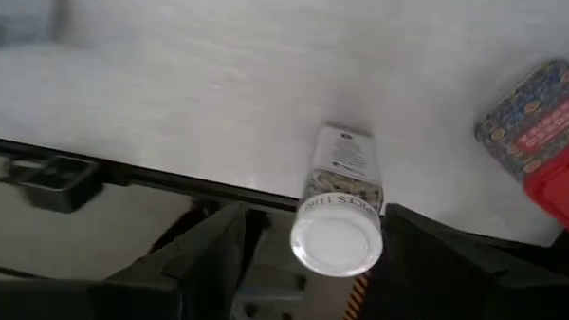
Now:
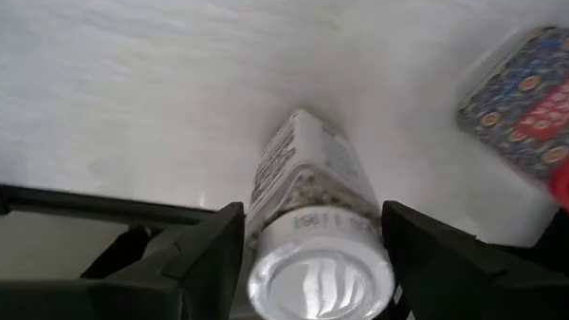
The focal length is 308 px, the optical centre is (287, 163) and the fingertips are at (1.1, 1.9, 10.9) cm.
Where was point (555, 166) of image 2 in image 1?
[528, 175]
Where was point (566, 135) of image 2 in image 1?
[543, 152]
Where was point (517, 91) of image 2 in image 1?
[522, 113]
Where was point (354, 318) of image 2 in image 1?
[360, 261]
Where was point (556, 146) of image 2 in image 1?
[534, 160]
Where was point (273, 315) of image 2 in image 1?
[304, 257]
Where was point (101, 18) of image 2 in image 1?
[204, 52]
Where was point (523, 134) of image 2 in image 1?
[516, 148]
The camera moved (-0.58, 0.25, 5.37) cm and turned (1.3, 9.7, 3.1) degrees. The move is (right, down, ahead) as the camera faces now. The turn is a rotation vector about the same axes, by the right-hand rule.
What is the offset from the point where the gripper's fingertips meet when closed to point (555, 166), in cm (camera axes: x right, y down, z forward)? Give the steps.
Same point in image 1: (528, 175)
Lens distortion: small
Without the rotation = (528, 175) rotated by (-1.3, -9.7, -3.1) degrees = (454, 170)
Disparity in x = 454 - 555 = -101 px
Pixels from centre = 454 - 287 = 167 px
Depth = (focal length * move right - pixels from centre * move ahead) / disparity = (308 * (-0.58) - 167 * 5.37) / (-101) = (-178.64 - 896.79) / (-101) = -1075.43 / (-101) = 10.6 cm
Right of the camera ≈ 9.4 cm
Down from the camera ≈ 0.1 cm
From the fingertips = (right, down, depth) - fingertips = (9.4, 0.1, 10.6) - (1.1, 1.9, 10.9) = (8.3, -1.8, -0.3) cm
Between the fingers? no
